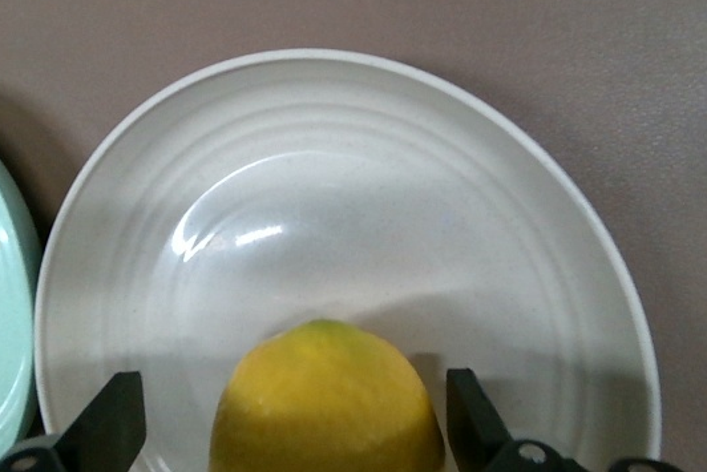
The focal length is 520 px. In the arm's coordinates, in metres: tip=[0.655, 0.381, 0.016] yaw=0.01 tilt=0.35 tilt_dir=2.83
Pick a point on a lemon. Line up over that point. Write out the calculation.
Lemon: pixel (324, 416)
Going straight down, the gripper lands at: (296, 376)
Gap right in the picture: about 0.021 m
Gap up in the picture: about 0.005 m (as if seen from straight overhead; perspective puts the point's pixel below the landing spot)
Picture right, in the arm's axes = (cos(yaw), sin(yaw)) = (cos(0.01), sin(0.01)) = (1.000, 0.010)
Picture up, in the arm's axes = (-sin(yaw), cos(yaw)) = (-0.010, 1.000)
Move = gap right * picture right + gap up * picture up = 0.021 * (1.000, 0.010) + 0.005 * (-0.010, 1.000) = (0.021, 0.005) m
Target = tip + move = (0.655, 0.381) + (0.021, 0.005) = (0.676, 0.386) m
Length of the move = sqrt(0.021^2 + 0.005^2) = 0.022 m
Lined up to begin with (within 0.02 m)? 0.022 >= 0.02, so no
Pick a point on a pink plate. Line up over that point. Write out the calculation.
Pink plate: pixel (340, 214)
Going straight down, the gripper lands at: (296, 376)
Gap right in the picture: about 0.015 m
Gap up in the picture: about 0.052 m
Picture right, in the arm's axes = (cos(yaw), sin(yaw)) = (cos(0.01), sin(0.01)) = (1.000, 0.010)
Picture up, in the arm's axes = (-sin(yaw), cos(yaw)) = (-0.010, 1.000)
Move = gap right * picture right + gap up * picture up = 0.015 * (1.000, 0.010) + 0.052 * (-0.010, 1.000) = (0.014, 0.052) m
Target = tip + move = (0.655, 0.381) + (0.014, 0.052) = (0.669, 0.433) m
Length of the move = sqrt(0.014^2 + 0.052^2) = 0.054 m
Lined up to begin with (within 0.02 m)? 0.054 >= 0.02, so no
